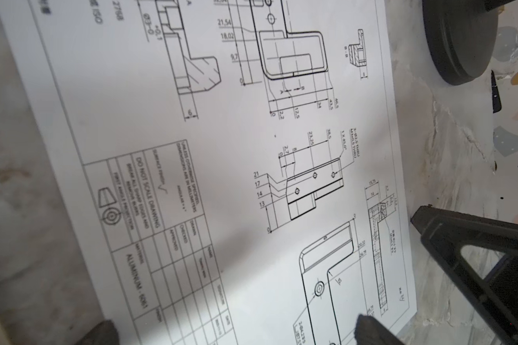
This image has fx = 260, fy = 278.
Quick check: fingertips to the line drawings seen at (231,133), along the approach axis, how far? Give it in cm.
5.6 cm
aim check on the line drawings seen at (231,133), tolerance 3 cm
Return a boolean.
false
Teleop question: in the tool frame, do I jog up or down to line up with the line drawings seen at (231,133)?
up
